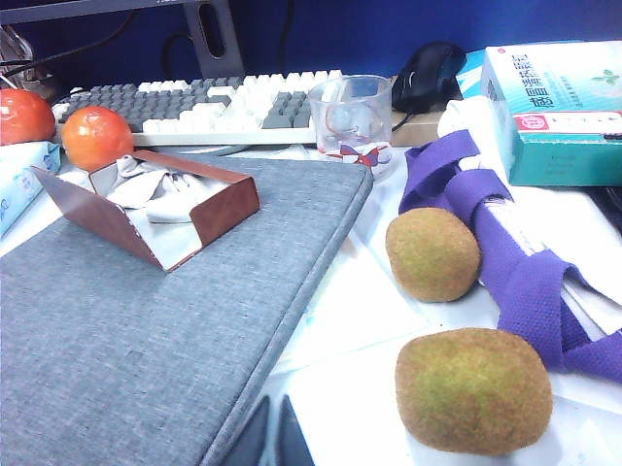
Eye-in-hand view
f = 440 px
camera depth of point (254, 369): 24.1 cm
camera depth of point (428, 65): 48.7 cm
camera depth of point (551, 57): 34.8 cm
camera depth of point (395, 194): 41.3 cm
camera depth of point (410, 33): 57.4 cm
